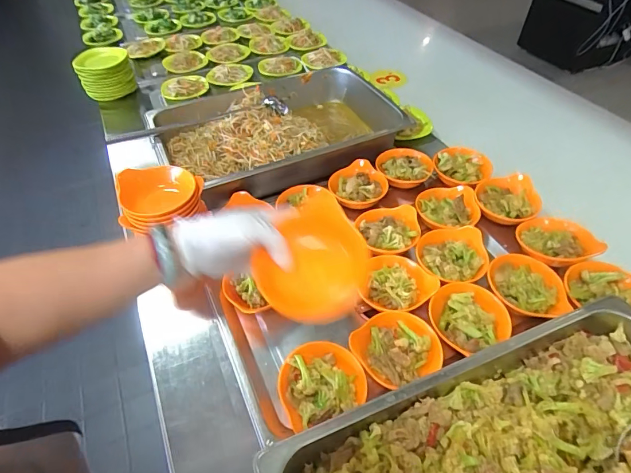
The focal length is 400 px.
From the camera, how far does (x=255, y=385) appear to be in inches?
23.22

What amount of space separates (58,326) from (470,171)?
75.7 cm

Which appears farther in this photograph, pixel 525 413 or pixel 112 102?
pixel 112 102

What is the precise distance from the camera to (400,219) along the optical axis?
0.74m

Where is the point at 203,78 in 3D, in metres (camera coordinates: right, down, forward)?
(-0.319, -0.449, 1.124)

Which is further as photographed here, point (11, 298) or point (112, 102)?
point (112, 102)

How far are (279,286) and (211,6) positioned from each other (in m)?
1.36

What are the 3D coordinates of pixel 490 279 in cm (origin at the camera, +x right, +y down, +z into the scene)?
(28.2, 6.9, 65.9)

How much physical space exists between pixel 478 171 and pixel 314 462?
635mm

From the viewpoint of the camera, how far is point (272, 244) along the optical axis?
0.41 meters

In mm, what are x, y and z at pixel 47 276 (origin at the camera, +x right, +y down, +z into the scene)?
(-240, 36, 349)

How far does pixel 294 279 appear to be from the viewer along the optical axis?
0.41 m

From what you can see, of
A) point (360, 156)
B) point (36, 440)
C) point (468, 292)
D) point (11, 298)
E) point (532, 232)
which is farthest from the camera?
point (360, 156)

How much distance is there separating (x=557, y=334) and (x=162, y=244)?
0.52 m

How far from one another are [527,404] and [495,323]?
0.12 meters

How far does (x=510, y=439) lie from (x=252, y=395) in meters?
0.33

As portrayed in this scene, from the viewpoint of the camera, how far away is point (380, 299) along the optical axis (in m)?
0.65

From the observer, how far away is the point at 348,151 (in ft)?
2.62

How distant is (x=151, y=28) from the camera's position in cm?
128.8

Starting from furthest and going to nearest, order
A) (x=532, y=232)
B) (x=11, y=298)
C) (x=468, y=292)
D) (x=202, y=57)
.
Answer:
1. (x=202, y=57)
2. (x=532, y=232)
3. (x=468, y=292)
4. (x=11, y=298)

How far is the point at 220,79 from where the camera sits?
111.0 centimetres

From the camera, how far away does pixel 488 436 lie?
46.2cm

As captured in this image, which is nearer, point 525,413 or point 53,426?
point 53,426
